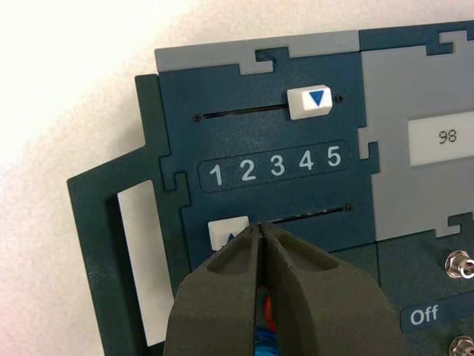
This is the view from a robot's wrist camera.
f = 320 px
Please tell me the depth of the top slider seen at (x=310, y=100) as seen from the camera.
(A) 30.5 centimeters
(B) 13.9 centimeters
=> B
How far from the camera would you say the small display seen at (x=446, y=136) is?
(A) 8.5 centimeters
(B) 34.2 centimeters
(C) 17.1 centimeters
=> C
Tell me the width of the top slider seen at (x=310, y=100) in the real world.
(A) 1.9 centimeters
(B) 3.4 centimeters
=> A
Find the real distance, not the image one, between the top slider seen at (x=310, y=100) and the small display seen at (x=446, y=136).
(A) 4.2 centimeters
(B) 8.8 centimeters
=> B
